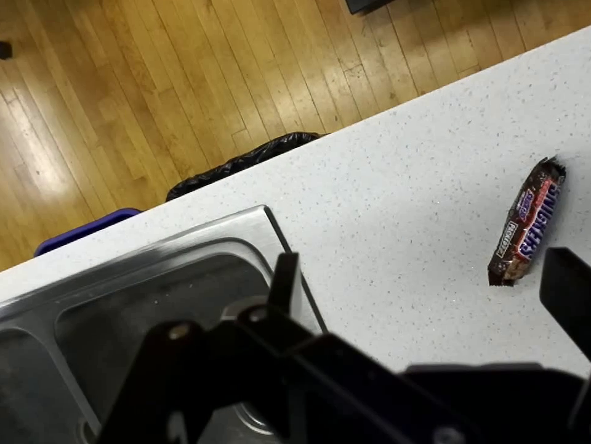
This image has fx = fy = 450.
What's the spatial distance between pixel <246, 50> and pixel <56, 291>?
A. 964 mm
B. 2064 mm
A
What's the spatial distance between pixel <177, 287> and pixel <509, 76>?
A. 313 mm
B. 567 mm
B
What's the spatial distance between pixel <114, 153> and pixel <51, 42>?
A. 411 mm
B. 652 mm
A
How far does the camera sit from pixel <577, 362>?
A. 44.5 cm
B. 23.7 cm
A
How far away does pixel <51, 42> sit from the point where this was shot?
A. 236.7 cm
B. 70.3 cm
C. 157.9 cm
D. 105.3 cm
C
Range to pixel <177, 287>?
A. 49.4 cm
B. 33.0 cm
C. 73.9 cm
C
